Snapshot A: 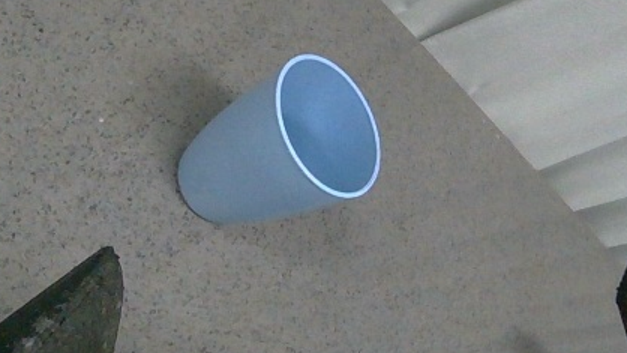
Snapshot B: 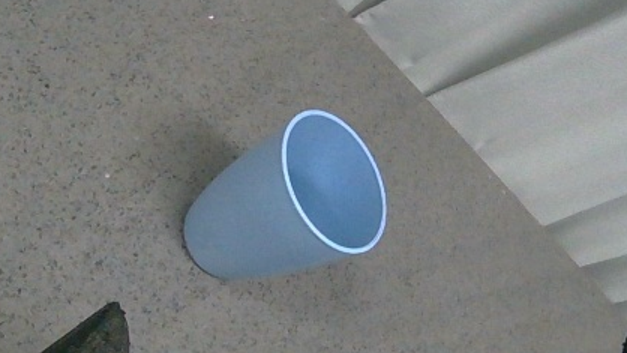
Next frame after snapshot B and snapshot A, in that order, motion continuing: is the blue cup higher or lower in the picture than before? Higher
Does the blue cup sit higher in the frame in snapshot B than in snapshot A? No
